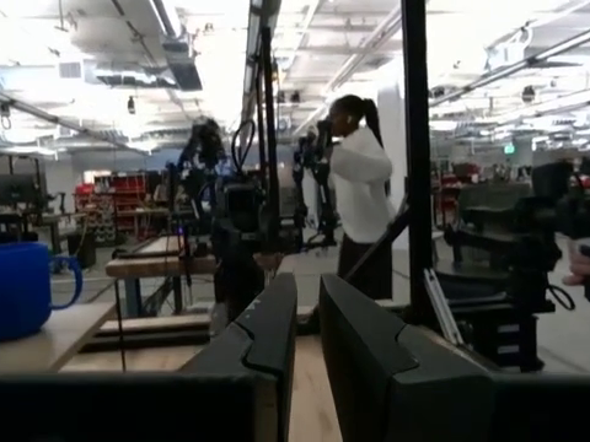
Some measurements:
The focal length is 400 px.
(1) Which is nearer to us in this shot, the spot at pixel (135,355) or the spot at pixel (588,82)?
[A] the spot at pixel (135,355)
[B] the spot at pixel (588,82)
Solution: A
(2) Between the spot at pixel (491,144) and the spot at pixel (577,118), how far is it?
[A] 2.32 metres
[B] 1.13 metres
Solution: B
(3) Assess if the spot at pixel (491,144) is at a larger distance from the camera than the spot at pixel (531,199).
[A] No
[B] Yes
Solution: B
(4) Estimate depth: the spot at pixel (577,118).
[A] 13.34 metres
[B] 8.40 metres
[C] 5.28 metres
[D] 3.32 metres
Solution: C
